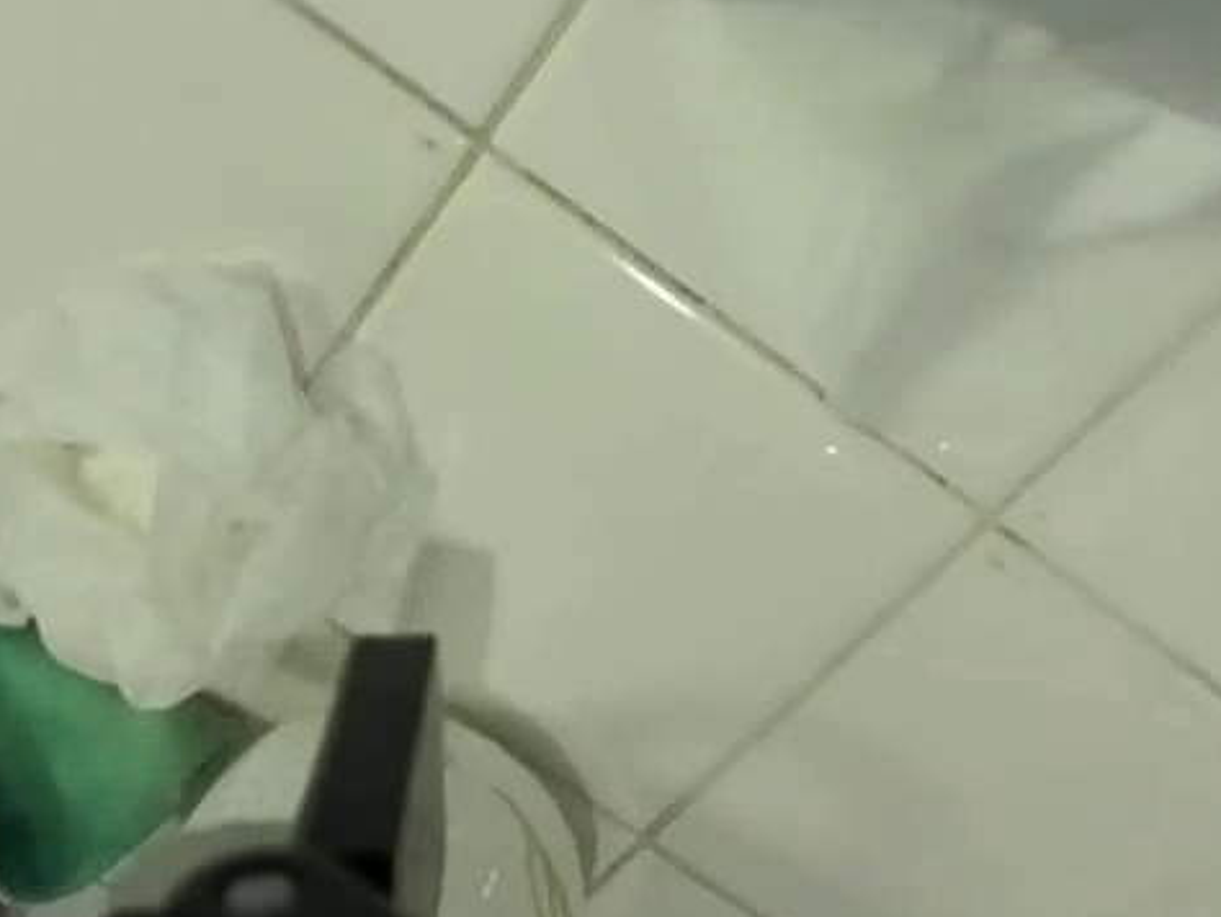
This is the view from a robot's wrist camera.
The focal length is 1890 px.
Prompt: which way would the white tissue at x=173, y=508 have to go, left or right, to be in the middle of the frame horizontally?
Response: right

Prompt: Can you confirm whether the white tissue is narrower than 40 mm?
Response: no

